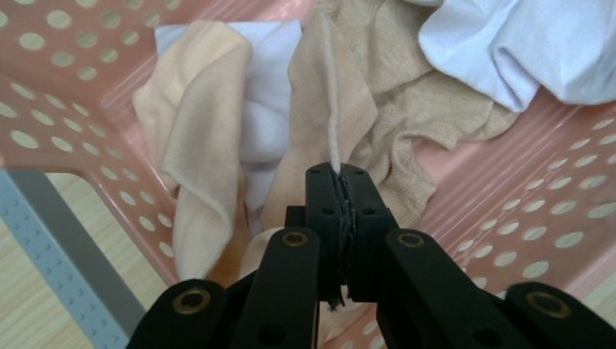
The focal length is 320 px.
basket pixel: (x=64, y=80)
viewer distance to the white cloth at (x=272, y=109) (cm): 15.6
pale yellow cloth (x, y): (x=193, y=138)
